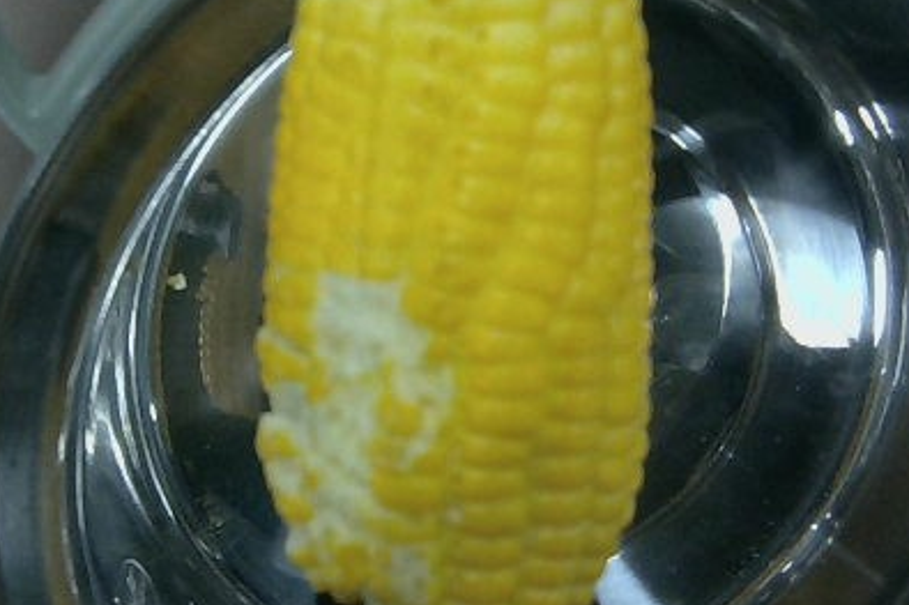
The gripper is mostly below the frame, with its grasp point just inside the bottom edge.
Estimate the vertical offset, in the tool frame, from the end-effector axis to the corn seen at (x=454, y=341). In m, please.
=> 0.05 m up
